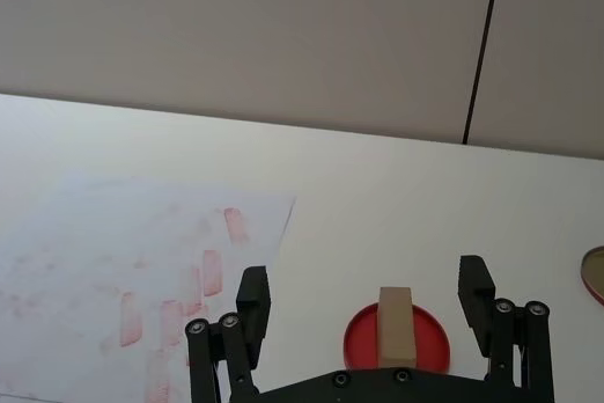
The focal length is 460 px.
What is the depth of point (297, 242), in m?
0.35
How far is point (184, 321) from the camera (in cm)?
29.1
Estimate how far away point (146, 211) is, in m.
0.37
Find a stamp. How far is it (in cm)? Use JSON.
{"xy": [396, 324], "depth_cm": 24.6}
